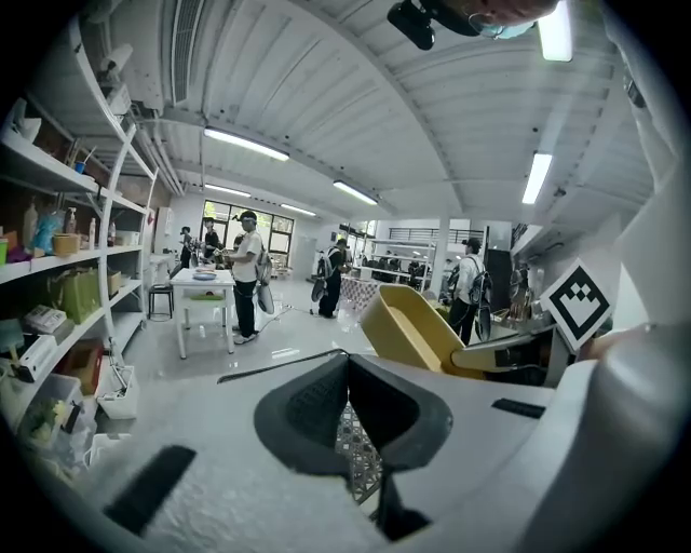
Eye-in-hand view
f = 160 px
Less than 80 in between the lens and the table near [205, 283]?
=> Yes
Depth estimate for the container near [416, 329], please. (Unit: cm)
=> 22.5 cm
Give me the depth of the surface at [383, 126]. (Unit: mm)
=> 1669 mm
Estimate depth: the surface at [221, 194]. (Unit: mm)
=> 4132 mm
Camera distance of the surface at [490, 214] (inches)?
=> 113.4 in
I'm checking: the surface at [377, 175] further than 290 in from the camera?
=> No
